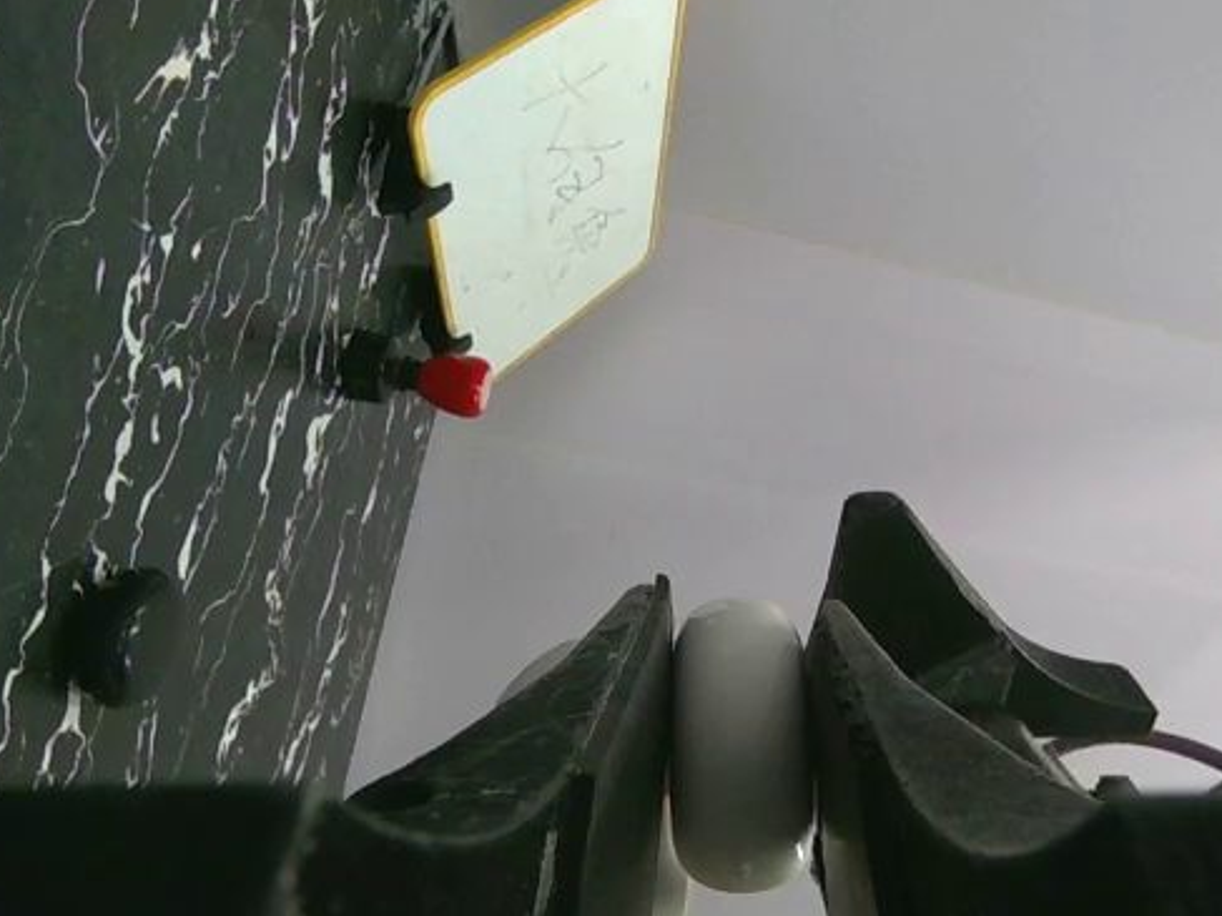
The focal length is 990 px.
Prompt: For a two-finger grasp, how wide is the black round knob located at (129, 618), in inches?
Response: 1.5in wide.

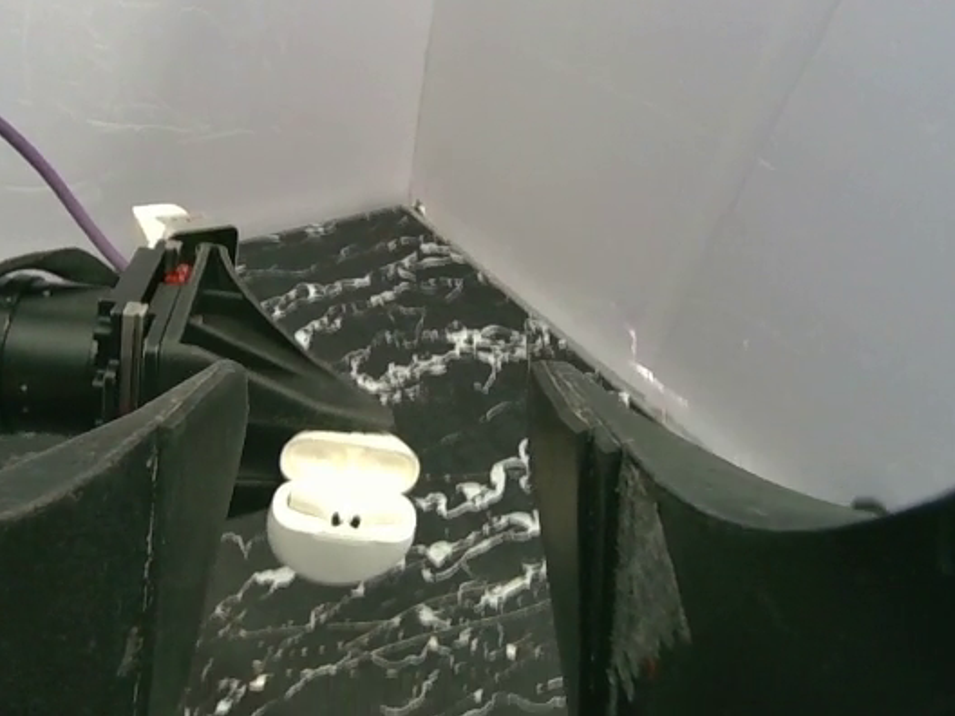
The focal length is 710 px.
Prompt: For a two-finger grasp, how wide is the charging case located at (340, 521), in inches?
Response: 1.9in wide.

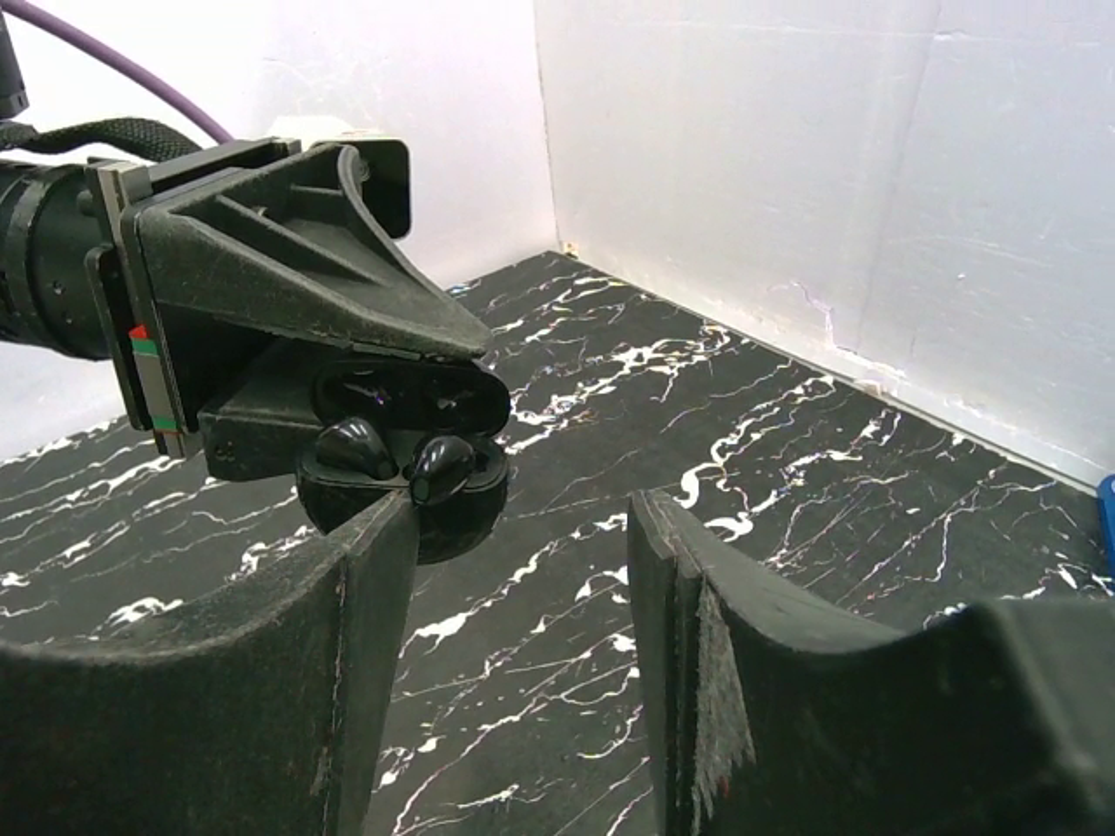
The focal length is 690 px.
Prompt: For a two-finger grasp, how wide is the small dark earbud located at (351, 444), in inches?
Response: 0.4in wide.

